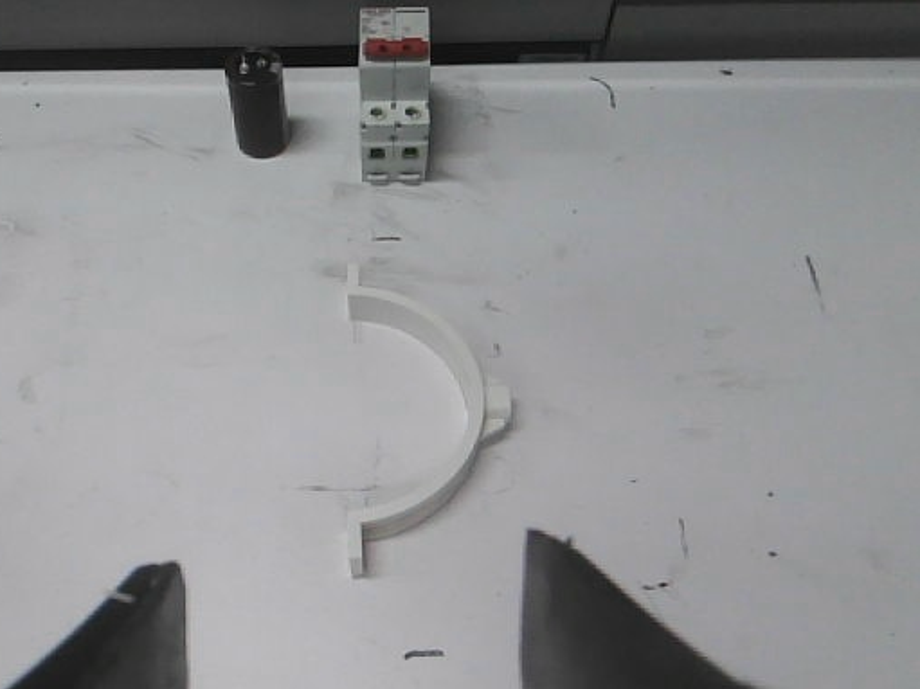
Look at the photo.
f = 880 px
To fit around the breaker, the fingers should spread 1.3in.
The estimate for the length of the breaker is 3.3in.
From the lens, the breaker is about 17.3in away.
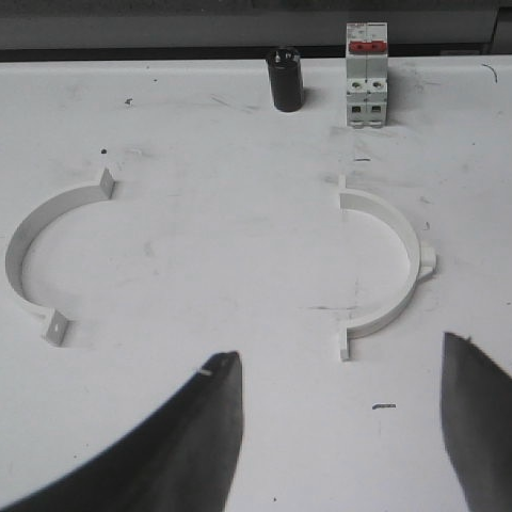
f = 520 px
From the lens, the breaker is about 17.3in away.
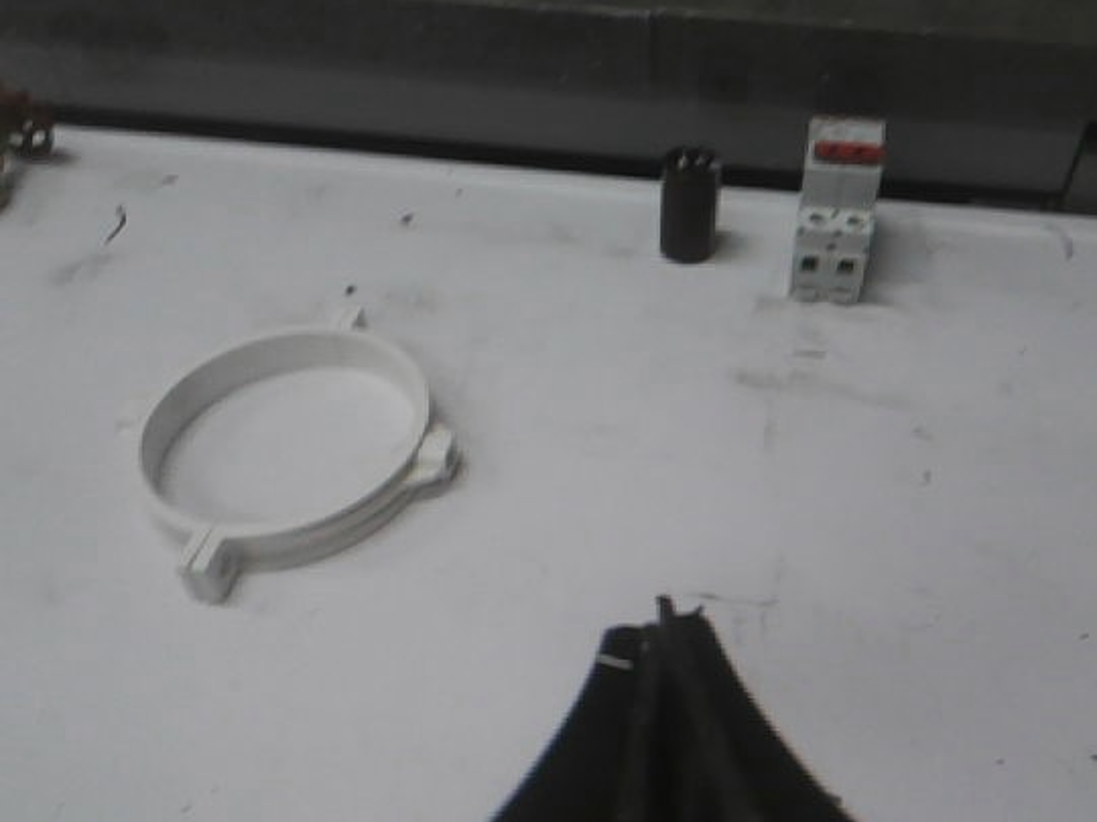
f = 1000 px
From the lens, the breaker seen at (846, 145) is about 18.2in away.
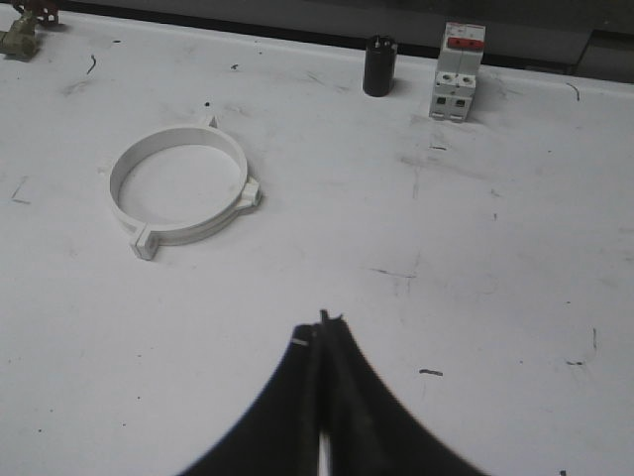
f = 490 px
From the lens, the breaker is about 16.9in away.
